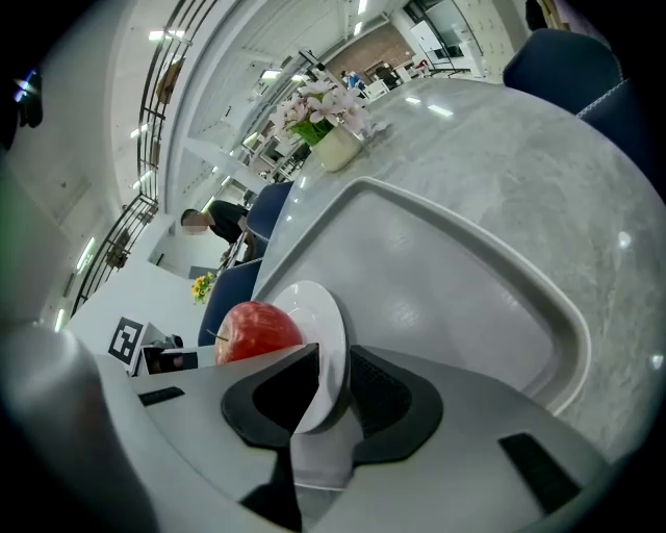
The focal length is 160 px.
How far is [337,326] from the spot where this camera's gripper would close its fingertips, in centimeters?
2.5

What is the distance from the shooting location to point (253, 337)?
0.117 meters

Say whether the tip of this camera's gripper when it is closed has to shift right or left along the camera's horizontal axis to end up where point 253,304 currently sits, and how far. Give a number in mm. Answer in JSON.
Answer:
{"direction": "left", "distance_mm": 67}

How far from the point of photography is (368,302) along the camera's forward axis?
128 mm

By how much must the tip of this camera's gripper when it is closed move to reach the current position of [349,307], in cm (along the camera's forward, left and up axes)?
(3.2, -2.0, 2.0)

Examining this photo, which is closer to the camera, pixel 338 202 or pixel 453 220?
pixel 453 220

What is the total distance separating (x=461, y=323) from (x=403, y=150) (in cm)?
25.5

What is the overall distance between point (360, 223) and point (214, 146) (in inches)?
126.43

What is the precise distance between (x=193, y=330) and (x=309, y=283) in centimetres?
275.7

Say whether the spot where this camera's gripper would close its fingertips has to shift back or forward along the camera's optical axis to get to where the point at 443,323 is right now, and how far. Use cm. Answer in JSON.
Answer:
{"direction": "back", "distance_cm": 2.3}

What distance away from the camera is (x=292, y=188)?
0.573m

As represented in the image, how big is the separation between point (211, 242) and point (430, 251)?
5.035 meters

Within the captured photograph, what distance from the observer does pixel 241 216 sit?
1202 millimetres

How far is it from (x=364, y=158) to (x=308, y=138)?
131mm

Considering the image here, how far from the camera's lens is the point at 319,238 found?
220mm

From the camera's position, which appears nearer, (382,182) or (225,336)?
(225,336)

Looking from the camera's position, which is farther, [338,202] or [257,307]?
[338,202]

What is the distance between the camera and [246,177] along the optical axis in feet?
7.522

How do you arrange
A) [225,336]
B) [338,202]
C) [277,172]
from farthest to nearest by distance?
1. [277,172]
2. [338,202]
3. [225,336]

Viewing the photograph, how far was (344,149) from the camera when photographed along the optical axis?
285mm

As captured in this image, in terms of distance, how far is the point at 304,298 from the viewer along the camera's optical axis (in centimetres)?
16.1

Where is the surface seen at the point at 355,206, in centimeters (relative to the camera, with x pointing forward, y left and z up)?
(19.0, -2.7, 8.1)

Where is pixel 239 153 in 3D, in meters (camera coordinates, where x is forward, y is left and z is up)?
(2.415, 1.859, 2.320)

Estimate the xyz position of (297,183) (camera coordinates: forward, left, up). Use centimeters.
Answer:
(56.6, 14.5, 34.3)

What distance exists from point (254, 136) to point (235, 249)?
9.159ft

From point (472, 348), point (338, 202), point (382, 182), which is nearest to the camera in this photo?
point (472, 348)

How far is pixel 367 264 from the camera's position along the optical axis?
144 mm
